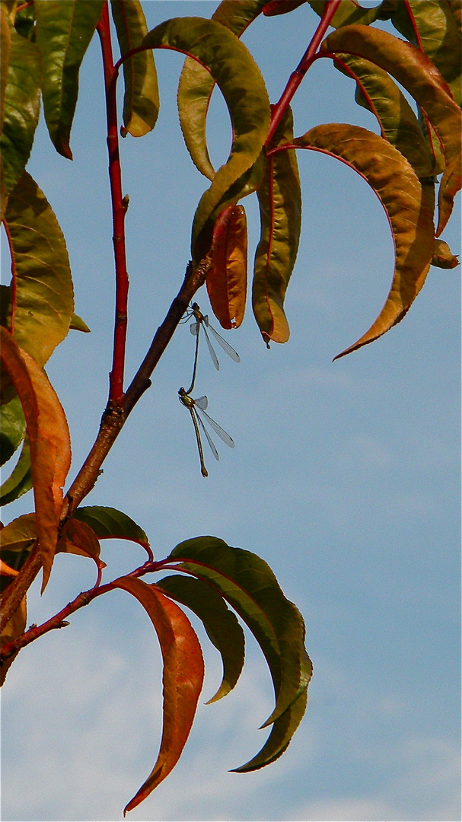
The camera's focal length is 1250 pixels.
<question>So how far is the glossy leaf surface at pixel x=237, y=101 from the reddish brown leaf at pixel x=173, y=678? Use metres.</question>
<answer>Roughly 0.208 m in a straight line.</answer>
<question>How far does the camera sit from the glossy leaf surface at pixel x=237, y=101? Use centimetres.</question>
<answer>About 43.7 cm from the camera.</answer>
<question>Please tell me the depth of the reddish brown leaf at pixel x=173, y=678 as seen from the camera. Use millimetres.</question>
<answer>About 457 mm.</answer>
